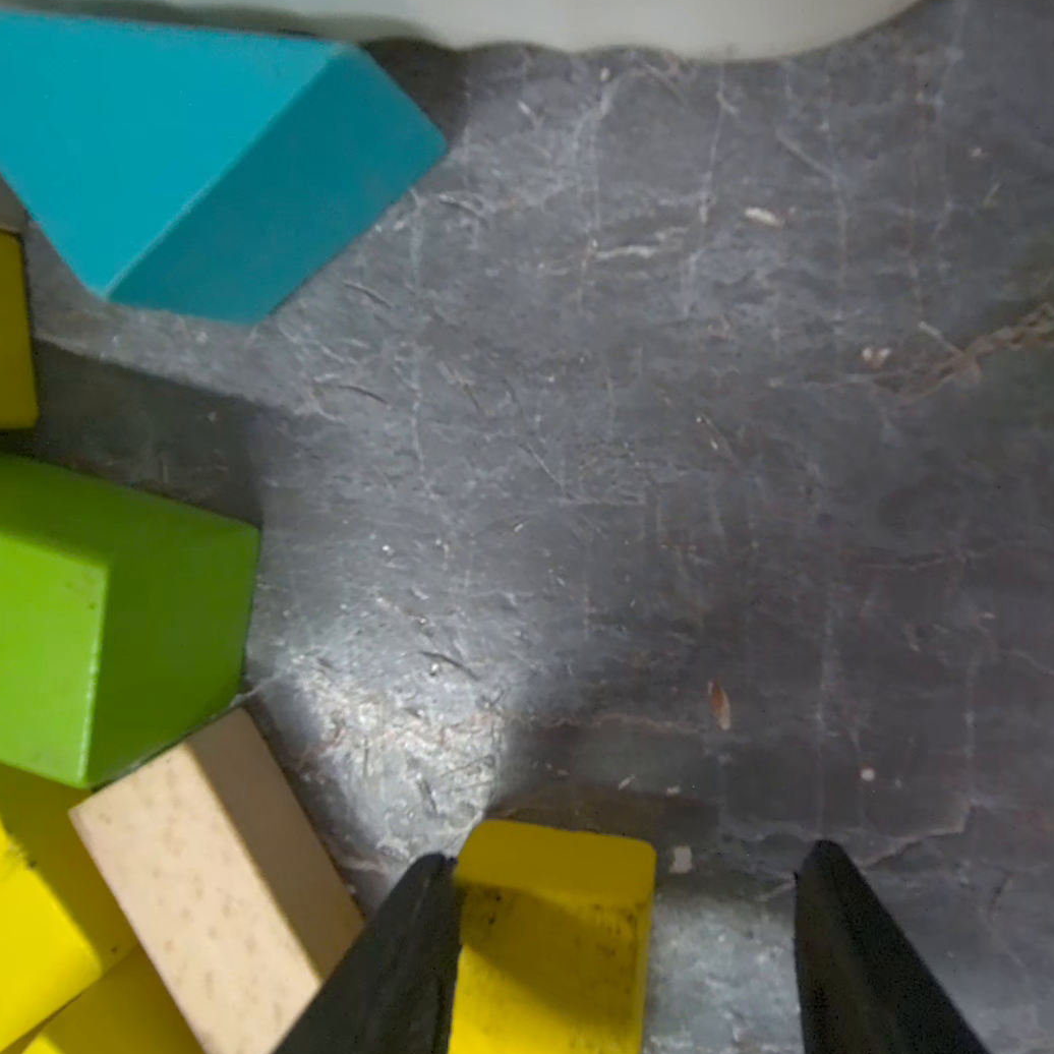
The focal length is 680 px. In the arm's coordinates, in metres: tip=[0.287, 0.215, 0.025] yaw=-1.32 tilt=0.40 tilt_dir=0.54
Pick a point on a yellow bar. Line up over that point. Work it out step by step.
Yellow bar: at (557, 985)
Going straight down, the gripper lands at: (624, 901)
Gap right in the picture ≈ -0.009 m
Gap up in the picture ≈ -0.012 m
Picture right, in the arm's axes = (cos(yaw), sin(yaw)) = (cos(-1.32), sin(-1.32)) = (0.248, -0.969)
Picture up, in the arm's axes = (-sin(yaw), cos(yaw)) = (0.969, 0.248)
Move = gap right * picture right + gap up * picture up = -0.009 * (0.248, -0.969) + (-0.012) * (0.969, 0.248) = (-0.014, 0.006) m
Goal = tip + move = (0.287, 0.215) + (-0.014, 0.006) = (0.273, 0.221) m
Length of the move = sqrt((-0.014)^2 + 0.006^2) = 0.015 m
Lined up before moving (within 0.02 m)? 0.015 < 0.02, so yes
